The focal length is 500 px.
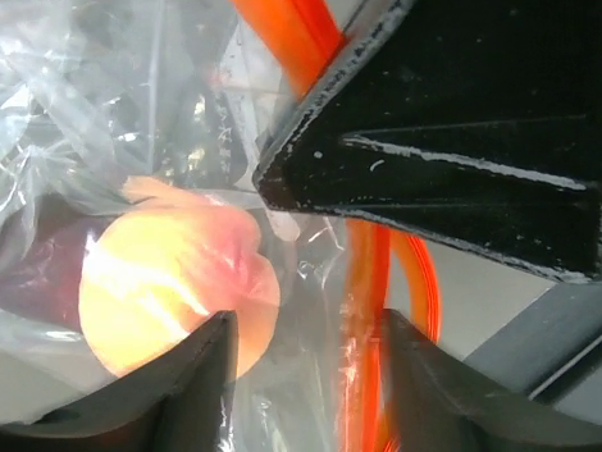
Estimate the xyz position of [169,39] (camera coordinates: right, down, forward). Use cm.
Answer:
(-6.4, -9.1, 24.9)

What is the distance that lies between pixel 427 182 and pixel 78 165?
0.20m

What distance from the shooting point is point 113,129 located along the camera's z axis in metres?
0.24

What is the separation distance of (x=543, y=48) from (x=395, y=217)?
0.04 meters

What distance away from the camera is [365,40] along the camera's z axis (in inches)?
3.11

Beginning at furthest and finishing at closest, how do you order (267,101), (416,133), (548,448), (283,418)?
(267,101), (283,418), (416,133), (548,448)

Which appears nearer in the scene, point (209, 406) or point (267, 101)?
point (209, 406)

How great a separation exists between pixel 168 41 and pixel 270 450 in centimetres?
19.9

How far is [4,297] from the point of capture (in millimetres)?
231

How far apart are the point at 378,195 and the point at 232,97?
0.512 ft

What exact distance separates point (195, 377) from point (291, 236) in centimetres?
13.1

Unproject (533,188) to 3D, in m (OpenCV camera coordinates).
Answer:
(0.039, -0.006, 0.084)

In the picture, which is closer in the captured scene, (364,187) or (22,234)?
(364,187)

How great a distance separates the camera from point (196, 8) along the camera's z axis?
0.25 metres

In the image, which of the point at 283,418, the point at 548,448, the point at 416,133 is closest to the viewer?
the point at 548,448

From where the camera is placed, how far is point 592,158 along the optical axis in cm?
7.5

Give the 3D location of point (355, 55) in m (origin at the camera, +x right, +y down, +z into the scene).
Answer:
(0.009, -0.027, 0.082)

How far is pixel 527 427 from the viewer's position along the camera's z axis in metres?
0.06

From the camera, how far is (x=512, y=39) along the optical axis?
7.1cm

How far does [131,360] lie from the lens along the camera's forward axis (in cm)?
17.8

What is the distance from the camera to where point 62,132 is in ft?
0.80

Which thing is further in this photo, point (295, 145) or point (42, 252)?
point (42, 252)

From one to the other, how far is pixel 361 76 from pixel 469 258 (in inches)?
6.44
